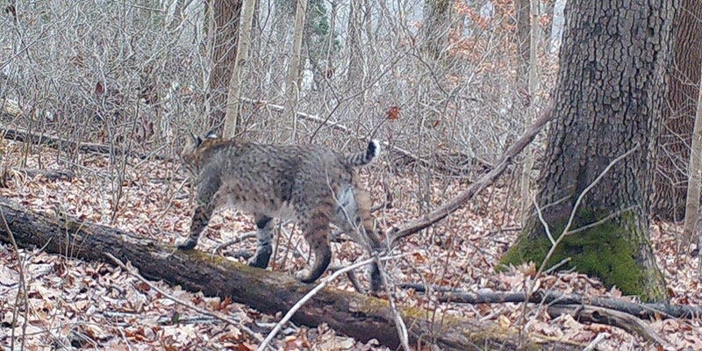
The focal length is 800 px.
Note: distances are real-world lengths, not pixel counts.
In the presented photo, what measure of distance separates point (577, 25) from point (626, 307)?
103 inches

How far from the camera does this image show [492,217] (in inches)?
436

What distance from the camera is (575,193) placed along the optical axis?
7.20 meters

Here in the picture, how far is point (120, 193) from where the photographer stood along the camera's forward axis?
8711 mm

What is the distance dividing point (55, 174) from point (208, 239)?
3.60 meters

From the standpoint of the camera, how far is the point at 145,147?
12.5 metres

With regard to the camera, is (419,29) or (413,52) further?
(419,29)

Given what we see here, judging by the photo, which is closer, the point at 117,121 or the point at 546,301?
the point at 546,301

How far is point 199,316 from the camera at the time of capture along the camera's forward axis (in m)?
6.07

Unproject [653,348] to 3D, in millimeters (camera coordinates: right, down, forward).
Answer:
(2011, 1153, 5293)

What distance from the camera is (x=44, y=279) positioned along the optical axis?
21.5 ft

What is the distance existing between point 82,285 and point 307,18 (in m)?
18.6

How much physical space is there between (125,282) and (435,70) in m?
7.57

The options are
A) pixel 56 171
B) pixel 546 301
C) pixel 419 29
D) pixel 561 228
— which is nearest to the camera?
pixel 546 301

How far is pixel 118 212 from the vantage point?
9172mm

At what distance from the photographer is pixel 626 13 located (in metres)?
6.96

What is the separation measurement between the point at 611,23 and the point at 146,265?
4.54 m

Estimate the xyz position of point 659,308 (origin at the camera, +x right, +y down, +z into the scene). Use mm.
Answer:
(2405, 1036, 6203)

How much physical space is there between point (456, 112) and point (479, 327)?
20.3 feet

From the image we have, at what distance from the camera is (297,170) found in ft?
21.8

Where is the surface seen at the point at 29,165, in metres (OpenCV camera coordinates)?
(-4.74, -0.15, 11.73)

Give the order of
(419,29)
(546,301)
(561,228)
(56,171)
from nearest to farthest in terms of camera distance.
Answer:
(546,301), (561,228), (56,171), (419,29)
